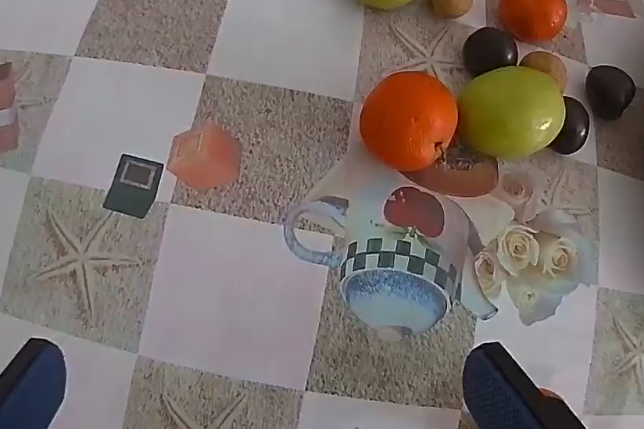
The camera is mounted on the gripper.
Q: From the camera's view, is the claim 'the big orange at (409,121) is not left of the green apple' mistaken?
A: yes
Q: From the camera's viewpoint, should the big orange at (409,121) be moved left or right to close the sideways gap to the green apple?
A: right
